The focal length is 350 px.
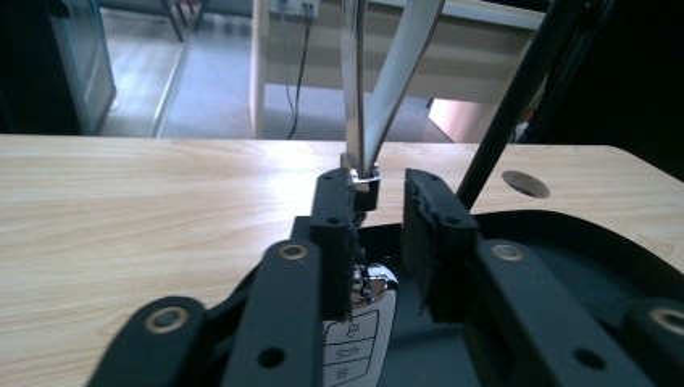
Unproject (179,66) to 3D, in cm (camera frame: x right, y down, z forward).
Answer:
(-103.9, -81.6, 224.9)

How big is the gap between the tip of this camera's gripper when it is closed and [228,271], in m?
0.128

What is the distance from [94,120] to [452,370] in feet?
5.012

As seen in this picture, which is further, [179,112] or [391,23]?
[179,112]

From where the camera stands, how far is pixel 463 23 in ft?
4.681

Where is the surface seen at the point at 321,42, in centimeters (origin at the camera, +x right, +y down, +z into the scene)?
(-7.0, -57.1, 132.5)

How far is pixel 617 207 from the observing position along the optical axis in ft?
1.165

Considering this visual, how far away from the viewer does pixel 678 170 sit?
111.9 cm

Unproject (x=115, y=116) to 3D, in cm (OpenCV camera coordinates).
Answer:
(-103.8, -35.0, 160.0)

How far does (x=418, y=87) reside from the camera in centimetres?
157.3

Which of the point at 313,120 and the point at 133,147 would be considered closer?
the point at 133,147

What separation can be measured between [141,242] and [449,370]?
0.191 m

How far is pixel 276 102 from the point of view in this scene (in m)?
1.864

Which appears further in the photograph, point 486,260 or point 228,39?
point 228,39

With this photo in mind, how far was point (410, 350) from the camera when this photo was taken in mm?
182

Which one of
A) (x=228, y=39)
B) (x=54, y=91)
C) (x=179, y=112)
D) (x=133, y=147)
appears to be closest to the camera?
(x=133, y=147)

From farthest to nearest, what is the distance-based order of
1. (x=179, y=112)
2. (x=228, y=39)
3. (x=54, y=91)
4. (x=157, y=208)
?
(x=228, y=39) → (x=179, y=112) → (x=54, y=91) → (x=157, y=208)

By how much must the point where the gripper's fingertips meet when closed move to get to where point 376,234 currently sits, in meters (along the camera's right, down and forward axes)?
(0.011, 0.019, 0.099)

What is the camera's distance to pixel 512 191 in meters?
0.341

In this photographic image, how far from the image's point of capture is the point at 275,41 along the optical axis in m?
1.291

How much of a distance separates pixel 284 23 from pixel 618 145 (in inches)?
50.54

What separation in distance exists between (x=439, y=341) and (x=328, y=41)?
1.318m

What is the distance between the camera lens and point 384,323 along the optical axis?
133 millimetres

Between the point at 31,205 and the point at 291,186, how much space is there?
171 mm

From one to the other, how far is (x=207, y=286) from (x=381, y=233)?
0.344 ft

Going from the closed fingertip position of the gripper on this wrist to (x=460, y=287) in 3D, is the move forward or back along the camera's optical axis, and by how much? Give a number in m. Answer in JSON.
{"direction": "back", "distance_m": 0.031}

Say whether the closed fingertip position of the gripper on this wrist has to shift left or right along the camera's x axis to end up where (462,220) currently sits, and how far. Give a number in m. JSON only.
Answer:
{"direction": "right", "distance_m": 0.017}
